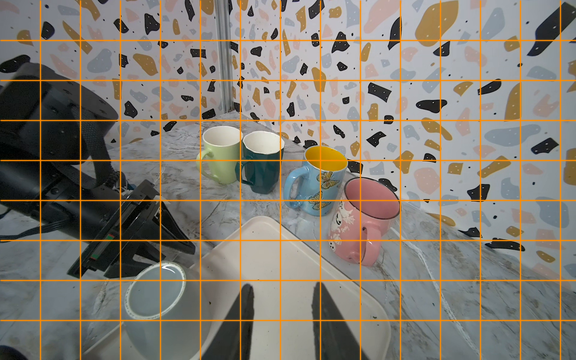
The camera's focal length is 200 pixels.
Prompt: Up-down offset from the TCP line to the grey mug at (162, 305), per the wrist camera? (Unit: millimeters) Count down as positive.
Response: 98

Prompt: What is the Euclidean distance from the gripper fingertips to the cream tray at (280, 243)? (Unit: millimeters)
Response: 279

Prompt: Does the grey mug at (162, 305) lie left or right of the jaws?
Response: left

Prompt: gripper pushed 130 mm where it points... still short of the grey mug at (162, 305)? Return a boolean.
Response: false

